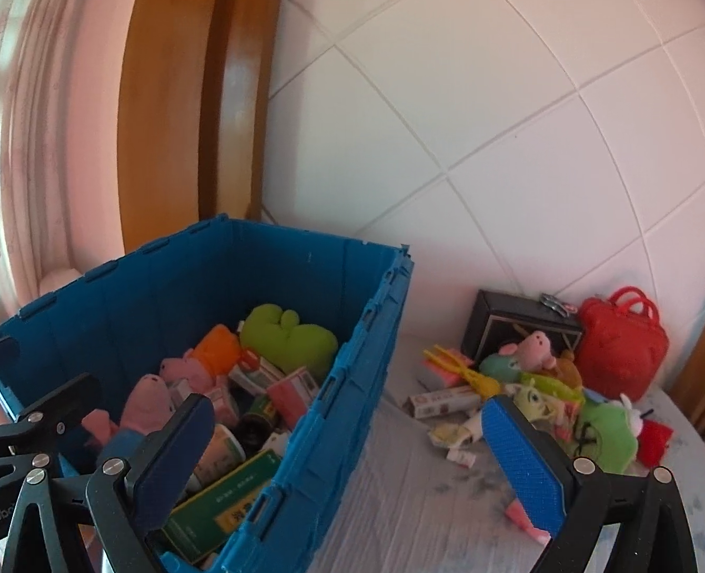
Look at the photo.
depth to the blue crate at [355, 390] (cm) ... 25.4
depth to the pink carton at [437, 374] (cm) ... 64.5
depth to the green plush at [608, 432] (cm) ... 41.4
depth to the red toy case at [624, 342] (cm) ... 57.7
